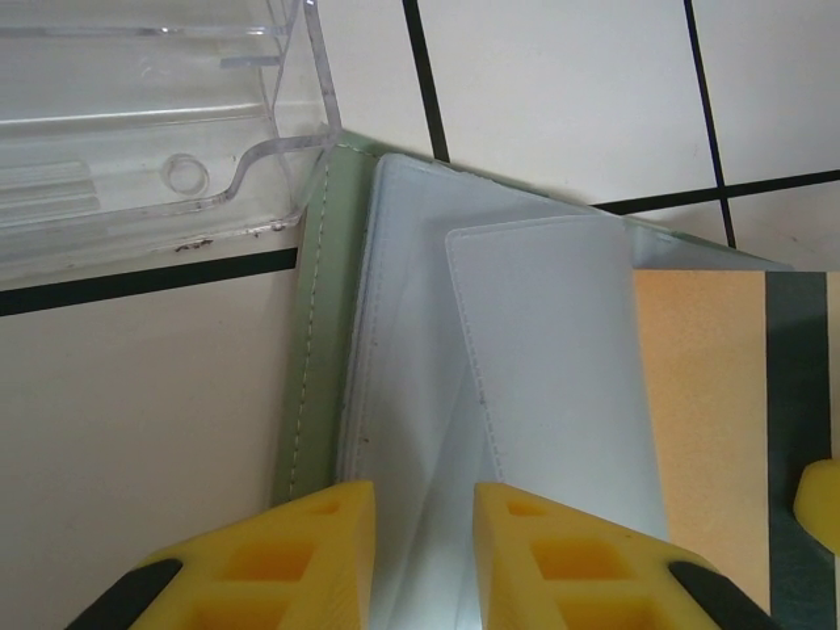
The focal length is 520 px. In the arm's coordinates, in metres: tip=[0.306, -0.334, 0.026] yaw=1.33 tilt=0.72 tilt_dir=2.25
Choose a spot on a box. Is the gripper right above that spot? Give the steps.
Box: pixel (145, 118)
Going straight down, the gripper lands at: (404, 496)
Offset right in the image: about -0.048 m
Offset up in the image: about 0.070 m
Image right, in the arm's axes = (cos(yaw), sin(yaw)) = (cos(1.33), sin(1.33)) = (0.238, 0.971)
Image up, in the arm's axes = (-sin(yaw), cos(yaw)) = (-0.971, 0.238)
Move = offset right * image right + offset up * image up = -0.048 * (0.238, 0.971) + 0.070 * (-0.971, 0.238) = (-0.079, -0.030) m
Target = tip + move = (0.306, -0.334) + (-0.079, -0.030) = (0.227, -0.364) m
Distance to move = sqrt((-0.079)^2 + (-0.030)^2) = 0.085 m
Lined up (within 0.02 m)? 0.085 >= 0.02, so no
